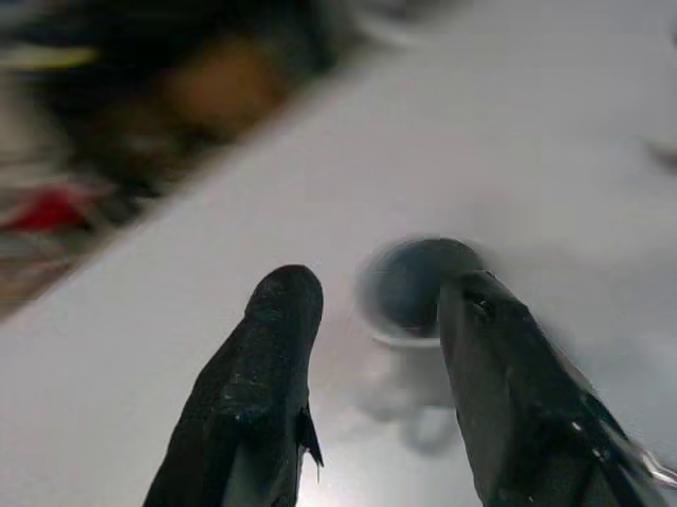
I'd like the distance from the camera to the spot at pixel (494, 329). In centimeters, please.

7.4 centimeters

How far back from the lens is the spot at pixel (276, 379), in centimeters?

6.2 centimeters

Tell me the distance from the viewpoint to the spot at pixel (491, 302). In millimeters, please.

78 millimeters

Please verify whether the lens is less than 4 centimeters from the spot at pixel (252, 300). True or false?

false

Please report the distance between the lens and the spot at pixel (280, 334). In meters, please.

0.070 meters

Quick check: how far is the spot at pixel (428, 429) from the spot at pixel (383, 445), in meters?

0.027 meters

